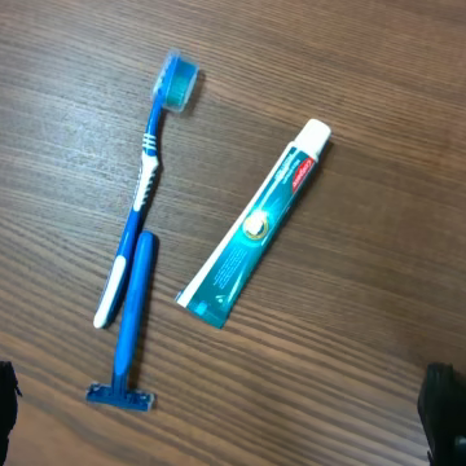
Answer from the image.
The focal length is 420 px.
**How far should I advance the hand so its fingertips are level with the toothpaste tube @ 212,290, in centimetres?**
15.2 cm

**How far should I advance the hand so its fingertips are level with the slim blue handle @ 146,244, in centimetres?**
16.7 cm

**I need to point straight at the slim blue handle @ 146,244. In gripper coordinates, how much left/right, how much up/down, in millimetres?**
left: 46 mm, down: 51 mm

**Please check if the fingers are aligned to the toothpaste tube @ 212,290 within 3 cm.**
no

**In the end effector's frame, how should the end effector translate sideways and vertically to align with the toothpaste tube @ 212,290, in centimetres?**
left: 0.4 cm, down: 7.7 cm

